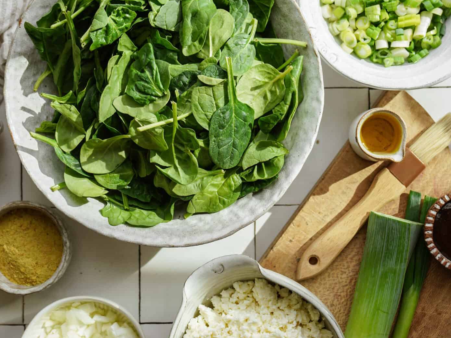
What is the distance between the pastry brush at (377, 197) and the white ceramic bowl of spinach at (40, 108), measured point to point, in millimeters?

319 mm

Is it more than 300 mm from the camera to point (147, 75)?

yes

What's the spatial distance between the small bowl of yellow powder at (23, 248) and point (11, 303), in millimeters?

70 mm

